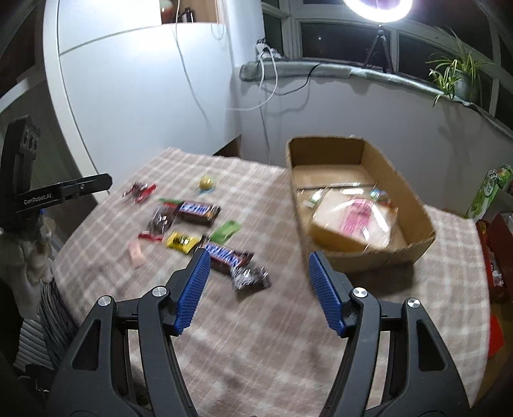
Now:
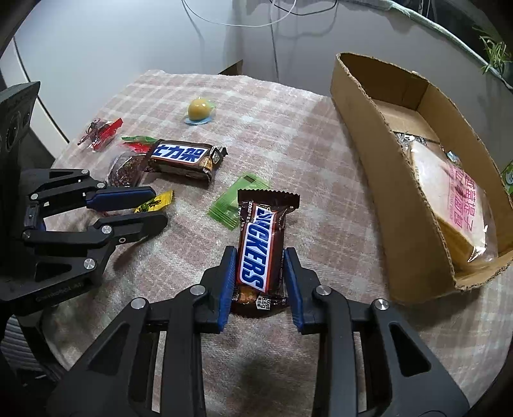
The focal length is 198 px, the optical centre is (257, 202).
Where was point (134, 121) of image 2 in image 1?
[164, 187]
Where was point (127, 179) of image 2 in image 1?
[164, 222]
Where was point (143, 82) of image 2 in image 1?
[166, 158]
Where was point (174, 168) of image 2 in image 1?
[192, 216]
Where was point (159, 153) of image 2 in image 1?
[184, 208]
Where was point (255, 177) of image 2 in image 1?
[235, 221]
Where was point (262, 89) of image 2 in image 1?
[245, 169]
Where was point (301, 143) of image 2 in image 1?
[263, 202]
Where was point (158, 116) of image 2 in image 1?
[180, 185]
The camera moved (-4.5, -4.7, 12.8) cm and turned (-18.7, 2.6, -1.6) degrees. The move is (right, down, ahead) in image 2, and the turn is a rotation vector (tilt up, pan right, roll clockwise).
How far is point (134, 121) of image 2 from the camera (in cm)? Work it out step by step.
Match in image 1: (164, 187)
Lens distortion: too large to triangulate
Depth by eye ≈ 21.1 cm
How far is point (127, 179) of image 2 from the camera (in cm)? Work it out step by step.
Match in image 1: (164, 222)
Lens distortion: too large to triangulate
Depth by eye ≈ 14.7 cm
